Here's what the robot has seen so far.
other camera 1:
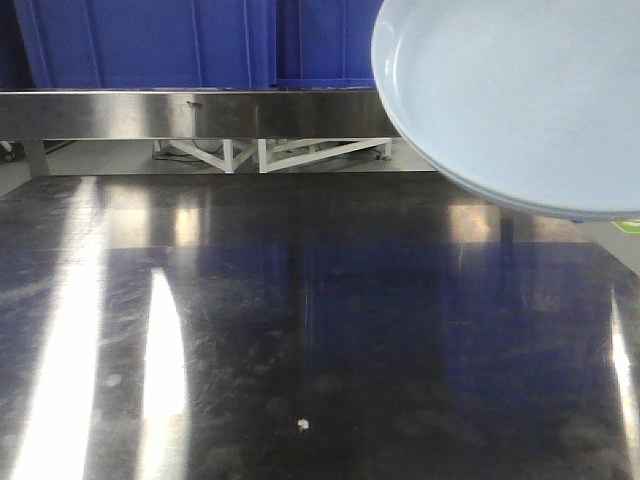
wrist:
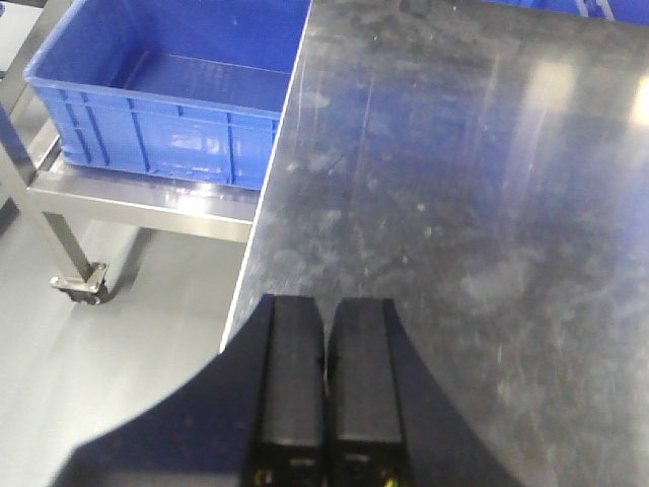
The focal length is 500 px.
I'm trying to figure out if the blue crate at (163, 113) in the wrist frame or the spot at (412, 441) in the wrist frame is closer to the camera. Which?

spot at (412, 441) in the wrist frame

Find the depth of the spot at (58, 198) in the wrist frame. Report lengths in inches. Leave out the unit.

29.2

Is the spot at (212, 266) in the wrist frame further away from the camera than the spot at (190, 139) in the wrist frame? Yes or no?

yes

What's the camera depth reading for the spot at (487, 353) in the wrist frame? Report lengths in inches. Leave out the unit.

9.0

